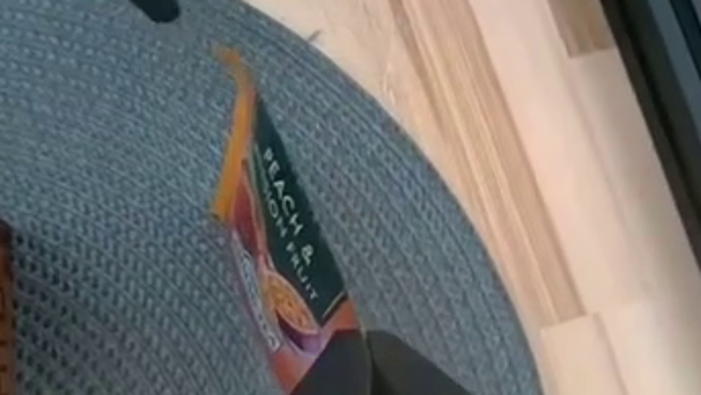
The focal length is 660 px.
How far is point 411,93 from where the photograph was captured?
205 mm

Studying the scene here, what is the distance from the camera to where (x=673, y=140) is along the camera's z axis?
0.675 ft

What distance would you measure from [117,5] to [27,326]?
0.10 m

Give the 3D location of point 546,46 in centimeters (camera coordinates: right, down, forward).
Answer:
(6.0, -4.7, 21.5)

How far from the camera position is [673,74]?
7.91 inches

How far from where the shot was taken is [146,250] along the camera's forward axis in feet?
0.60

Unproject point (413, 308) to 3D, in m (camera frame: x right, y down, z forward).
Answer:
(0.018, 0.032, 0.188)

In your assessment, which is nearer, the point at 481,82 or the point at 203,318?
the point at 203,318

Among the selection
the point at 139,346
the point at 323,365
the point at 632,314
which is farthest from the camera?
the point at 632,314

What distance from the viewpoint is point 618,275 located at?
7.90 inches

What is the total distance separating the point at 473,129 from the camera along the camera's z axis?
0.673ft

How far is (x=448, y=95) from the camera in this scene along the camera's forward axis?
207 mm

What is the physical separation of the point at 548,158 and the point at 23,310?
15.9 cm

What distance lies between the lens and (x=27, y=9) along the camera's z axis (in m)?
0.20

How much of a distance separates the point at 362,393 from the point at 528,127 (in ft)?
0.48

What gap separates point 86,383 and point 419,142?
0.386 feet

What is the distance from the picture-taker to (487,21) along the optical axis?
0.702 ft

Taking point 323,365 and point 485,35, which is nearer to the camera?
point 323,365

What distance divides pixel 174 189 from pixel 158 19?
7.2 cm

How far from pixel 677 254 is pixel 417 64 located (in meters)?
0.10

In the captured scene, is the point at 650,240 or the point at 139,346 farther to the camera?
the point at 650,240

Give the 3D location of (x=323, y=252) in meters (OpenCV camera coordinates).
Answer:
(-0.005, 0.011, 0.127)

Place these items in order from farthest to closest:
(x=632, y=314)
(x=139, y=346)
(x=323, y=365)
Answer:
(x=632, y=314), (x=139, y=346), (x=323, y=365)
